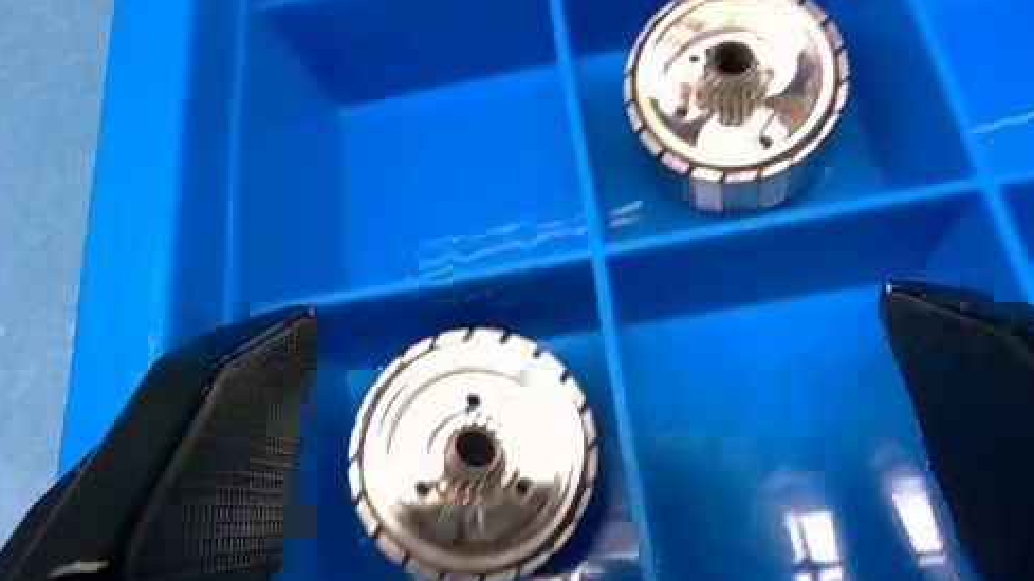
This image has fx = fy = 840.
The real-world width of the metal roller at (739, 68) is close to 1.5 in.
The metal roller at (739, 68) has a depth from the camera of 5.7 in.
